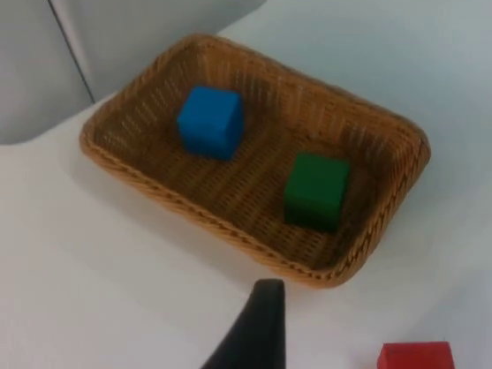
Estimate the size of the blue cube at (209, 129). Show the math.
Actual size ≈ 6.9 cm
Endpoints: (204, 155), (217, 89)
Size in pixels = √((217 − 204)² + (155 − 89)²) = 67 px
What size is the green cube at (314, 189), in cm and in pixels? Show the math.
Actual size ≈ 6.9 cm
Endpoints: (307, 227), (322, 155)
Size in pixels = √((322 − 307)² + (227 − 155)²) = 74 px
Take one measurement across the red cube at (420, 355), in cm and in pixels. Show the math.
Actual size ≈ 5.3 cm
Endpoints: (380, 355), (451, 355)
Size in pixels = 451 − 380 = 71 px
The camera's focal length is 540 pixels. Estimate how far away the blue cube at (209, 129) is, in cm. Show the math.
Depth = focal length × actual size / size in pixels = 540 × 6.9 / 67 = 55.6 cm
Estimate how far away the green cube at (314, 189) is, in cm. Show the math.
Depth = focal length × actual size / size in pixels = 540 × 6.9 / 74 = 50.4 cm
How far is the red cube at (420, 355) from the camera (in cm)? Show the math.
Depth = focal length × actual size / size in pixels = 540 × 5.3 / 71 = 40.3 cm
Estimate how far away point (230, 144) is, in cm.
54.8
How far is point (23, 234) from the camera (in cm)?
52.4
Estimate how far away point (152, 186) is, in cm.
47.9
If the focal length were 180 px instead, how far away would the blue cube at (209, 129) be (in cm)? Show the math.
Depth = focal length × actual size / size in pixels = 180 × 6.9 / 67 = 18.5 cm
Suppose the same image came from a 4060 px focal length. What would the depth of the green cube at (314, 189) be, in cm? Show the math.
Depth = focal length × actual size / size in pixels = 4060 × 6.9 / 74 = 378.6 cm
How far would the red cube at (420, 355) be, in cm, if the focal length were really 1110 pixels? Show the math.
Depth = focal length × actual size / size in pixels = 1110 × 5.3 / 71 = 82.9 cm
